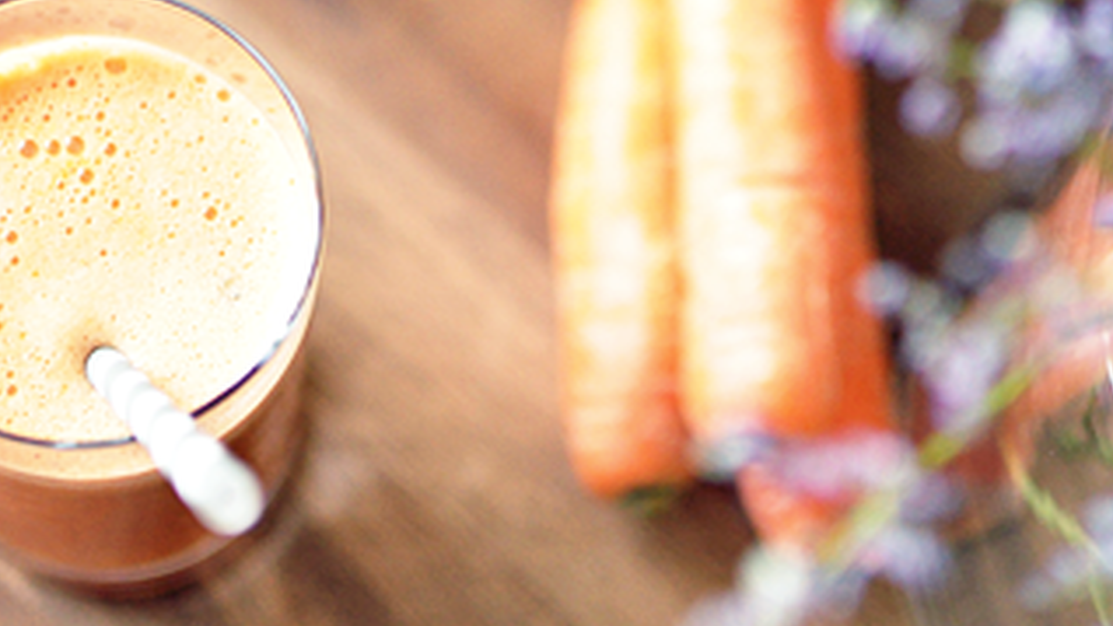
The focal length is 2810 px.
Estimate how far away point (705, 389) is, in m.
0.54
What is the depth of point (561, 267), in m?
0.55
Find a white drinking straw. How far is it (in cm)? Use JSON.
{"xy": [180, 445], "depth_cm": 42.5}
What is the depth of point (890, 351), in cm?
55.8
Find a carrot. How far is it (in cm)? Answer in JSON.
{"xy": [852, 180], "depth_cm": 54.9}
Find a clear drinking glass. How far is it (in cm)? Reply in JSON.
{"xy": [106, 477], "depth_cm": 45.9}
